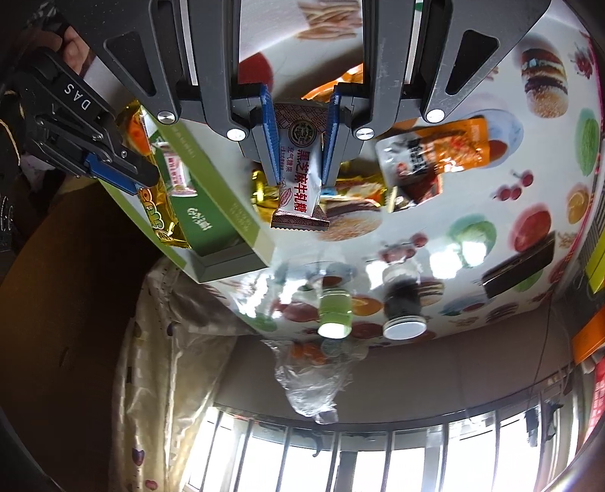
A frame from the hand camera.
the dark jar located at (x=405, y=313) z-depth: 32 cm
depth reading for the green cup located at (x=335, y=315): 33 cm
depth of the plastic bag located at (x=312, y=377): 44 cm
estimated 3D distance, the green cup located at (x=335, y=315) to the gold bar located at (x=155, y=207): 28 cm
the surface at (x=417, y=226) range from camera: 26 cm
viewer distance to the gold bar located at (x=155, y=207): 16 cm
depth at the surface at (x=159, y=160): 23 cm
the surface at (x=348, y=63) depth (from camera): 15 cm
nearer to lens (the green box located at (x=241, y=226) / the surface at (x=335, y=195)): The surface at (x=335, y=195)
